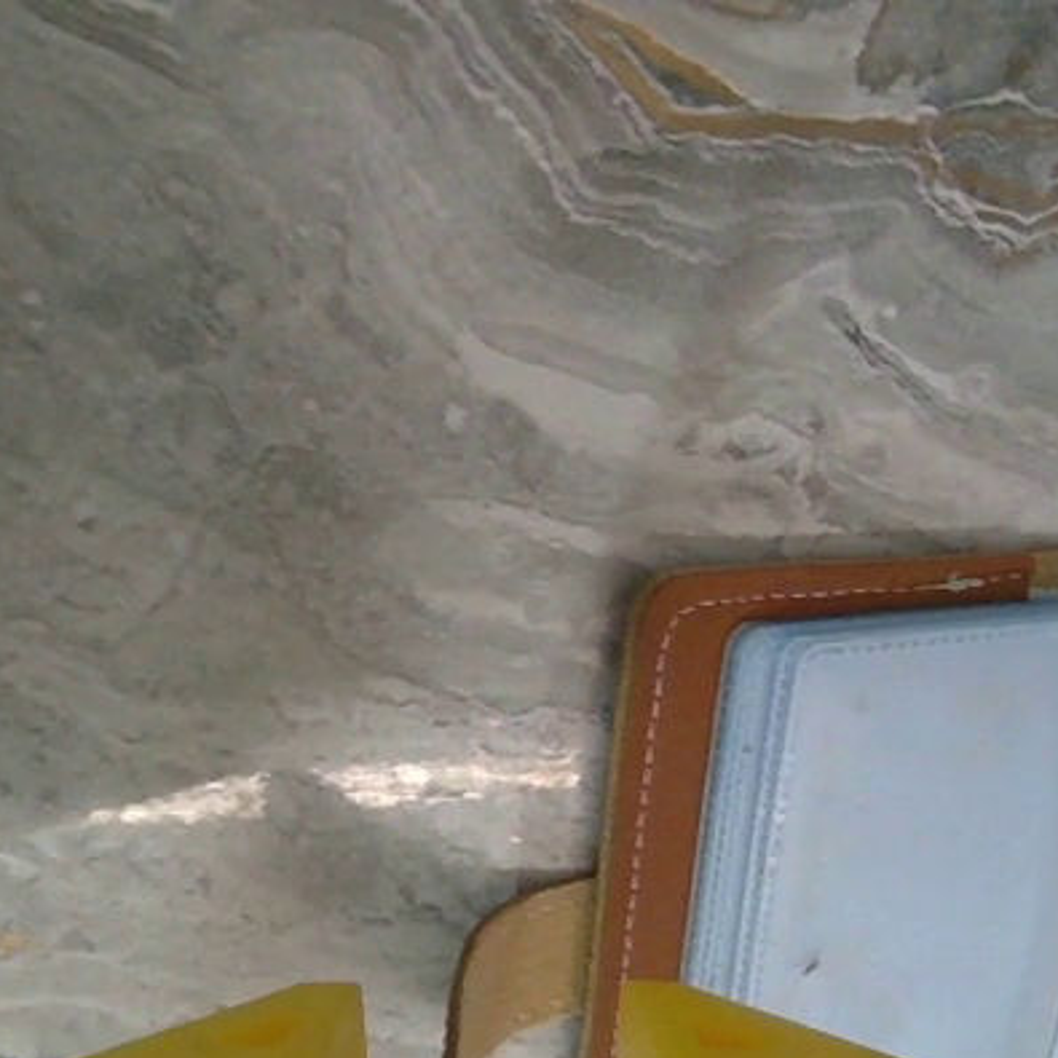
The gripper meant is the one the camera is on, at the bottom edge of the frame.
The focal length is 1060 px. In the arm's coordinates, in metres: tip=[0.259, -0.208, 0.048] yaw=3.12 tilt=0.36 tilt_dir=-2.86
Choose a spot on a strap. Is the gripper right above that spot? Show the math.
Strap: at (526, 952)
Where the gripper would land: (389, 845)
Offset right in the image ≈ 0.017 m
Offset up in the image ≈ -0.019 m
Image right, in the arm's axes = (cos(yaw), sin(yaw)) = (cos(3.12), sin(3.12)) = (-1.000, 0.022)
Image up, in the arm's axes = (-sin(yaw), cos(yaw)) = (-0.022, -1.000)
Move = offset right * image right + offset up * image up = 0.017 * (-1.000, 0.022) + (-0.019) * (-0.022, -1.000) = (-0.017, 0.019) m
Goal = tip + move = (0.259, -0.208) + (-0.017, 0.019) = (0.242, -0.189) m
Distance to move = sqrt((-0.017)^2 + 0.019^2) = 0.025 m
Lined up (within 0.02 m)? 0.025 >= 0.02, so no
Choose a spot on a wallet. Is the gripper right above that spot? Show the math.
Wallet: at (973, 815)
Where the gripper would land: (389, 845)
Offset right in the image ≈ 0.078 m
Offset up in the image ≈ -0.005 m (as if seen from straight overhead; perspective puts the point's pixel above the landing spot)
Image right, in the arm's axes = (cos(yaw), sin(yaw)) = (cos(3.12), sin(3.12)) = (-1.000, 0.022)
Image up, in the arm's axes = (-sin(yaw), cos(yaw)) = (-0.022, -1.000)
Move = offset right * image right + offset up * image up = 0.078 * (-1.000, 0.022) + (-0.005) * (-0.022, -1.000) = (-0.078, 0.007) m
Goal = tip + move = (0.259, -0.208) + (-0.078, 0.007) = (0.181, -0.201) m
Distance to move = sqrt((-0.078)^2 + 0.007^2) = 0.078 m
Lined up (within 0.02 m)? 0.078 >= 0.02, so no
